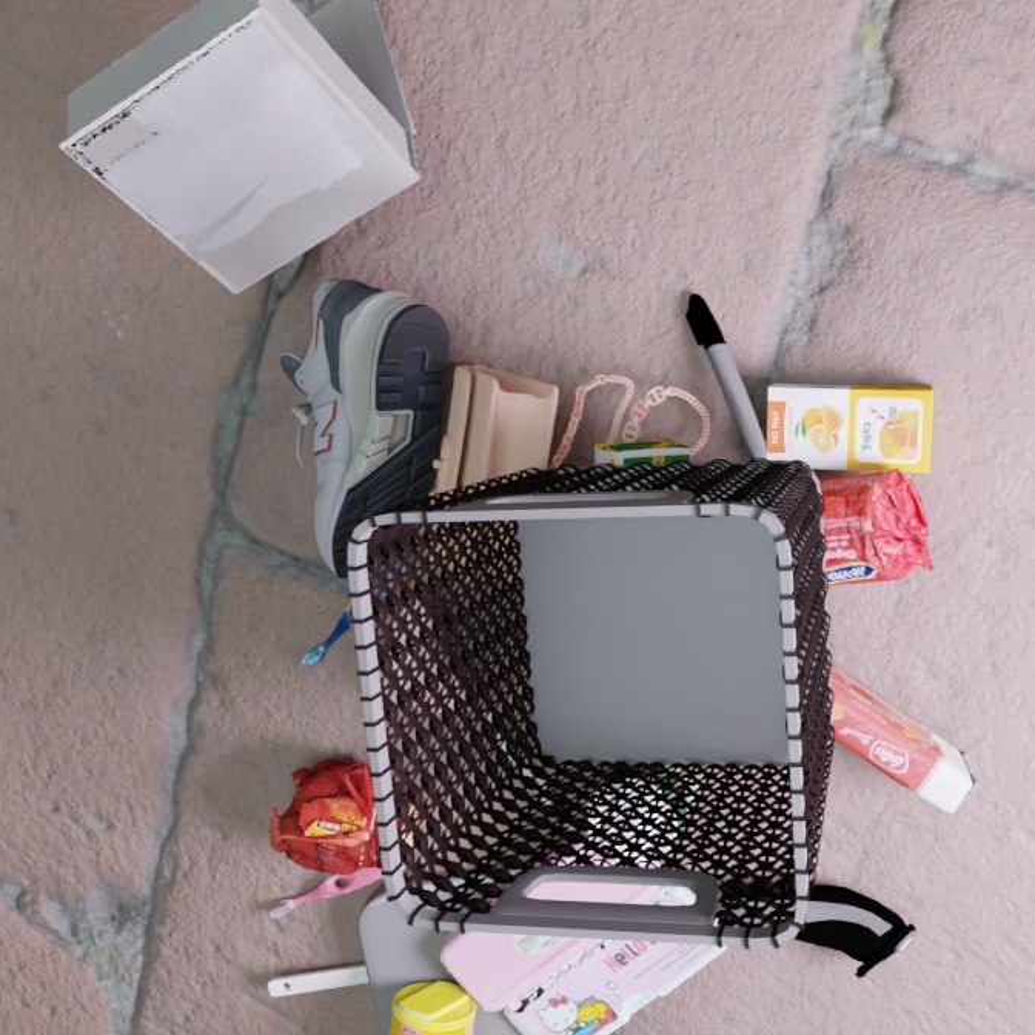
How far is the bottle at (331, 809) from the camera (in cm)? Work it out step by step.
Edges: (333, 757), (333, 875)
Real size across the line of sight ≈ 9.5 cm
Size in the image = 875 - 757 = 118 px
Focal length ≈ 1410 px
Depth = focal length * real size / size in the image = 1410 * 9.5 / 118 = 113.5 cm
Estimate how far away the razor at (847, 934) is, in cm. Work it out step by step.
Edges: (808, 888), (903, 946)
Real size across the line of sight ≈ 8.6 cm
Size in the image = sqrt((903 - 808)^2 + (946 - 888)^2) = 111 px
Depth = focal length * real size / size in the image = 1410 * 8.6 / 111 = 109.2 cm
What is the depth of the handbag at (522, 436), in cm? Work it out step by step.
Edges: (434, 460), (711, 420)
Real size across the line of sight ≈ 21.3 cm
Size in the image = sqrt((711 - 434)^2 + (460 - 420)^2) = 280 px
Depth = focal length * real size / size in the image = 1410 * 21.3 / 280 = 107.3 cm
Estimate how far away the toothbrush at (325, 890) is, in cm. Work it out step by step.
Edges: (267, 912), (380, 869)
Real size across the line of sight ≈ 10.2 cm
Size in the image = sqrt((380 - 267)^2 + (912 - 869)^2) = 121 px
Depth = focal length * real size / size in the image = 1410 * 10.2 / 121 = 118.9 cm
